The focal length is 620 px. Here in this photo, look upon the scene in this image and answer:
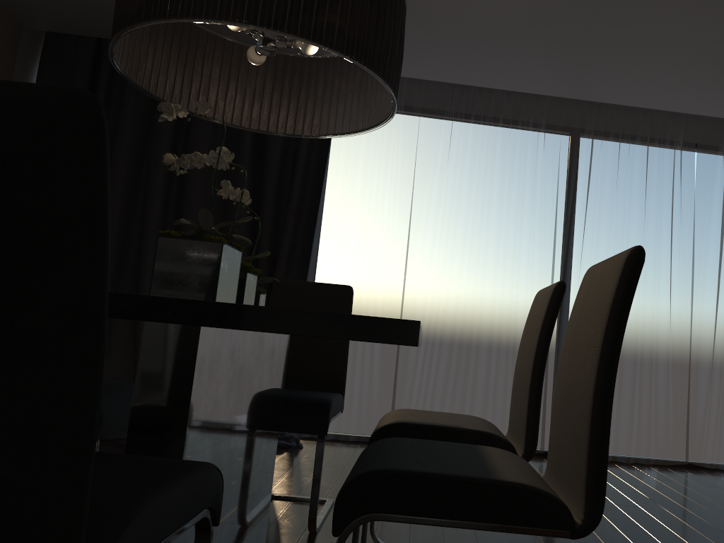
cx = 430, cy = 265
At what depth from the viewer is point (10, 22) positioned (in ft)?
12.7

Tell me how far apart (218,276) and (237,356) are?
283 millimetres

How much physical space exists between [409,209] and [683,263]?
214 cm

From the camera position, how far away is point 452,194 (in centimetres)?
461

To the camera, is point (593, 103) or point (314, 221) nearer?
point (314, 221)

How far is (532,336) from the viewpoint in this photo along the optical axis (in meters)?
2.02

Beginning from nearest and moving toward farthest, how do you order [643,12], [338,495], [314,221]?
[338,495]
[643,12]
[314,221]

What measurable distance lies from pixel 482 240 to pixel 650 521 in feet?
7.48

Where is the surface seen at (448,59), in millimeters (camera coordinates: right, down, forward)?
(115, -1288, 3896)

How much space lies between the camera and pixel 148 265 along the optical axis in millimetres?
4036

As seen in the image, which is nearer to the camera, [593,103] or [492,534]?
[492,534]

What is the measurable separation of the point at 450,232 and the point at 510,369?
1087mm

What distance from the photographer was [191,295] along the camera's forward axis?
1.38 m

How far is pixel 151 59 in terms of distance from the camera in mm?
1690

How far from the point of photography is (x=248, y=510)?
1.83 m

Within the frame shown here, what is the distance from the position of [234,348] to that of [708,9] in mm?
2839

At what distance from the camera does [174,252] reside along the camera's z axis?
1.39 meters

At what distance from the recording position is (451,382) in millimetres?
4462

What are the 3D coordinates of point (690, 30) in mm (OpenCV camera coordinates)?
(1378, -1246, 3293)

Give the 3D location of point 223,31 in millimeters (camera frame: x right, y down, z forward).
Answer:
(-494, -560, 1488)

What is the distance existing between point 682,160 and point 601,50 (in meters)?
1.66

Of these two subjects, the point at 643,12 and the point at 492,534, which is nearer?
the point at 492,534

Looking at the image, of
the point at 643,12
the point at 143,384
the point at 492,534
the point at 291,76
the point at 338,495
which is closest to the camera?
the point at 338,495
